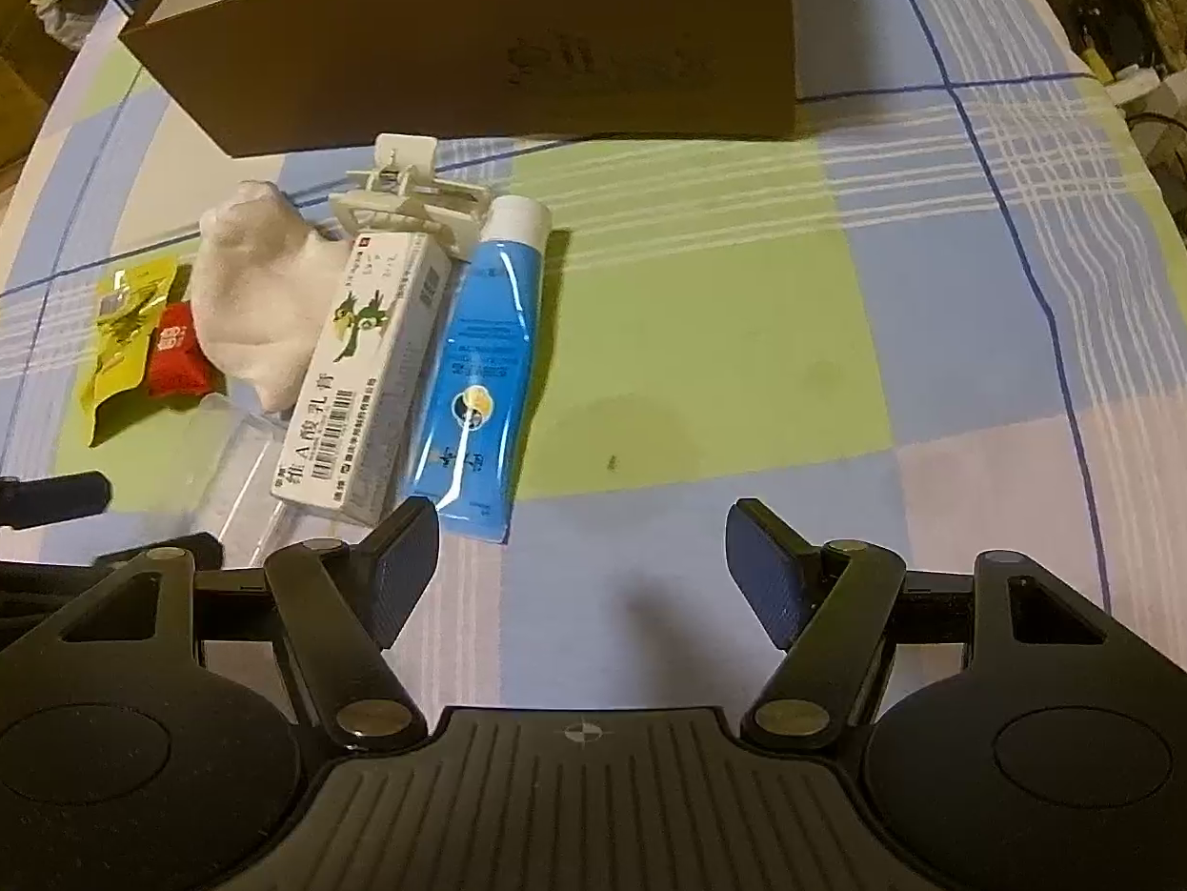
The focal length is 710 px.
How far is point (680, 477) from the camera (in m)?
0.256
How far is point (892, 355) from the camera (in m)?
0.255
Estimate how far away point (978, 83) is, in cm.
29.8
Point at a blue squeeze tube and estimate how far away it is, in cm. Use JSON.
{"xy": [480, 370], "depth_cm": 28.5}
